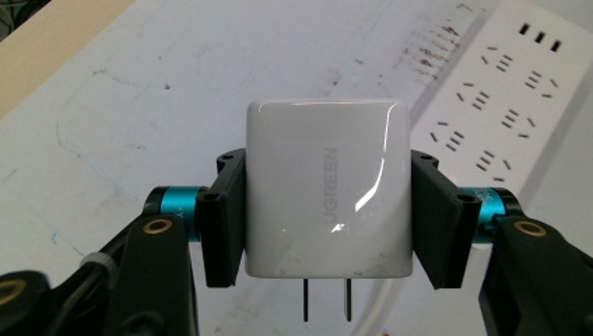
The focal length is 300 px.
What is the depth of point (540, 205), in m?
0.24
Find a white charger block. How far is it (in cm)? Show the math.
Position in the image: (327, 158)
Edges: (329, 101), (329, 277)
Span in pixels = 277 - 101 = 176 px
True span: about 5.4 cm
Distance = focal length * true span / span in pixels = 300 * 5.4 / 176 = 9.2 cm
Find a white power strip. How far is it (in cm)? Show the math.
Position in the image: (491, 116)
Edges: (452, 71), (555, 125)
Span in pixels = sqrt((555 - 452)^2 + (125 - 71)^2) = 116 px
True span: about 8.6 cm
Distance = focal length * true span / span in pixels = 300 * 8.6 / 116 = 22.2 cm
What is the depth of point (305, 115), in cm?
9.4
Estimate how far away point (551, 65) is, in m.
0.24
